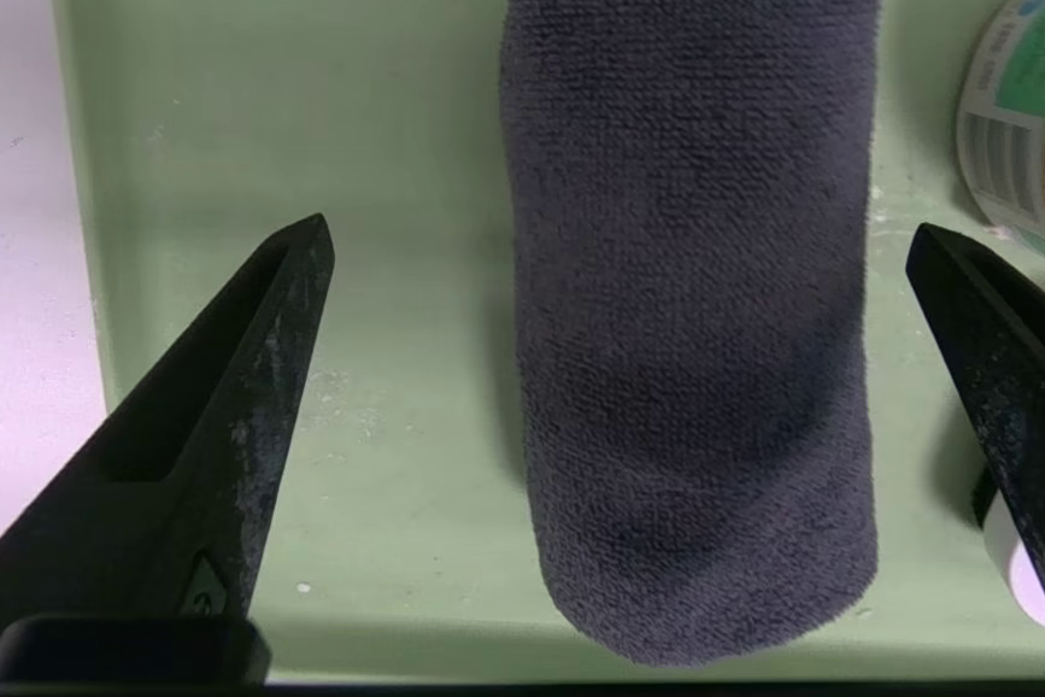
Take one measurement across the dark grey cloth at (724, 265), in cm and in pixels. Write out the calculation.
Real size ≈ 5.4 cm
Opposite edges: (516, 263), (865, 267)
Size in the image = sqrt((865 - 516)^2 + (267 - 263)^2) = 349 px
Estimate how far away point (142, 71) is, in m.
0.148
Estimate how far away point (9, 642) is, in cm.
5.7
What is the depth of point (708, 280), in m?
0.109
